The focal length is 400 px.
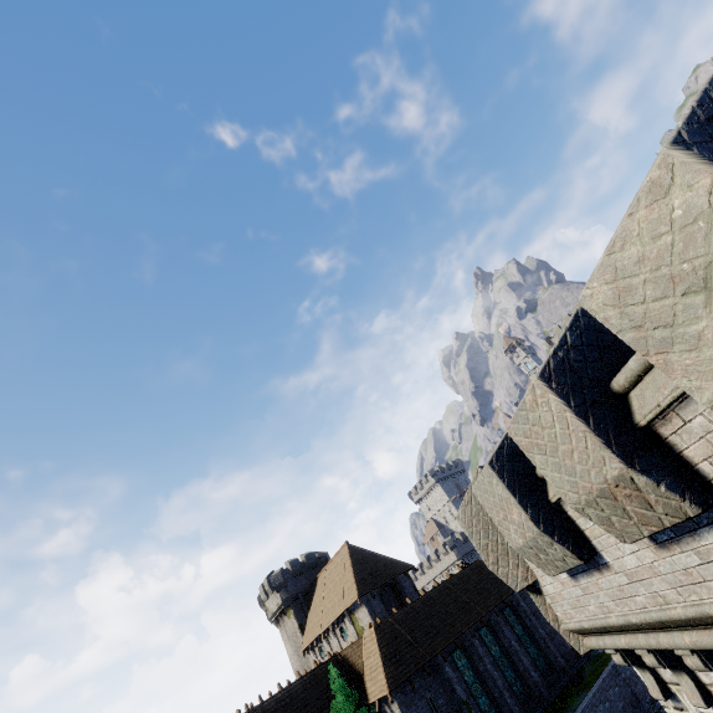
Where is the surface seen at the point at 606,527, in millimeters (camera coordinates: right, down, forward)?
(2874, 1954, 4492)

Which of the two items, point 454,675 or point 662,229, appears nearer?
point 662,229

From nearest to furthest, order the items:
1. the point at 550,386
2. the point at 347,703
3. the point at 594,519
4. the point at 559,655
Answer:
the point at 550,386 < the point at 594,519 < the point at 347,703 < the point at 559,655

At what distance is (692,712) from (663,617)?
280cm

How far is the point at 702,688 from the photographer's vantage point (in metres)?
5.38

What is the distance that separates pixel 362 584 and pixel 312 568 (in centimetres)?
1570

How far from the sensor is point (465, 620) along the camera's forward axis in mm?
28135

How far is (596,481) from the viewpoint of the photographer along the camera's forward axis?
408 centimetres

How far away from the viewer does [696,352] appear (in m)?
2.60

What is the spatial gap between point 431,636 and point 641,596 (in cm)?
2677

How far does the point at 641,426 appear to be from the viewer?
382 centimetres

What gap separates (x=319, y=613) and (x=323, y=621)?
77.5 inches

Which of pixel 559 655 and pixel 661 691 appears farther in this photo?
pixel 559 655

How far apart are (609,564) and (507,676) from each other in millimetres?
29153

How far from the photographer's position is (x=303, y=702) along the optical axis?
2469 cm

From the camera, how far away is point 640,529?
162 inches

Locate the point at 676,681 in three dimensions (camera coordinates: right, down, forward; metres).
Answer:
(4.84, 4.90, 5.93)

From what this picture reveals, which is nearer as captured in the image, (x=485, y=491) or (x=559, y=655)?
(x=485, y=491)

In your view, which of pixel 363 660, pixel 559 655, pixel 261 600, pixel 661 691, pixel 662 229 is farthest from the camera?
pixel 261 600

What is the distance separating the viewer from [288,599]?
153 ft

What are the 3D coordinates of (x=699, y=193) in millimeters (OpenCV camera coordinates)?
(1977, -938, 2209)

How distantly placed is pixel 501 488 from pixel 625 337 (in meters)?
3.89

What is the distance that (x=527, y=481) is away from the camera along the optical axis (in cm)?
614
